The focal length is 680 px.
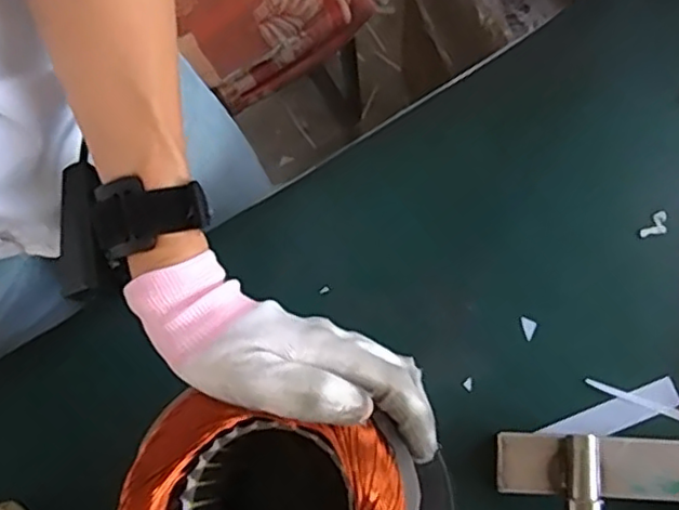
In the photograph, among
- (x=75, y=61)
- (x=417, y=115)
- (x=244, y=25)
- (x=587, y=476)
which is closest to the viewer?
(x=75, y=61)

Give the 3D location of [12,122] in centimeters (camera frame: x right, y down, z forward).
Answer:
(-16.4, -6.5, 34.7)

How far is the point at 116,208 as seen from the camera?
1.062 feet

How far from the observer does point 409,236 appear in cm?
49.7

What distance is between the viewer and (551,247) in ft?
1.622

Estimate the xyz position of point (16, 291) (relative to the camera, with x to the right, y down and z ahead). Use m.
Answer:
(-0.259, 0.030, 0.546)

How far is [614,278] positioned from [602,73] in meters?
0.159

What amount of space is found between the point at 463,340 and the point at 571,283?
88 mm

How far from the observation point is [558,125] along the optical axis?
0.516 metres

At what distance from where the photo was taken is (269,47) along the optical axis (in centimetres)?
79.1

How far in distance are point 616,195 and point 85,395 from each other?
476 millimetres

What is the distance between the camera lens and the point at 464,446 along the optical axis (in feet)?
1.492

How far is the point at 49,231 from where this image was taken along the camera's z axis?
37.9cm

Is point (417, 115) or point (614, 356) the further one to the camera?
point (417, 115)

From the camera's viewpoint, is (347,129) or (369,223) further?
(347,129)

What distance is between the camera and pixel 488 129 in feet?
1.692

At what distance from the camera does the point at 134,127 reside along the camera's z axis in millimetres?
317

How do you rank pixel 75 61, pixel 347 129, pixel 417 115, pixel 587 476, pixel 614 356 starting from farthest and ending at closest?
pixel 347 129, pixel 417 115, pixel 614 356, pixel 587 476, pixel 75 61

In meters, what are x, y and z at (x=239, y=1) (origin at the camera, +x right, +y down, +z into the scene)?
(-0.111, -0.277, 0.775)

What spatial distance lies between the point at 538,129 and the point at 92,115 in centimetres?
32.9

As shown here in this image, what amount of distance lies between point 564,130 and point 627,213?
0.077m

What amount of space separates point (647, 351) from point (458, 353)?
12.8cm

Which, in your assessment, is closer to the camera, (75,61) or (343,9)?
(75,61)
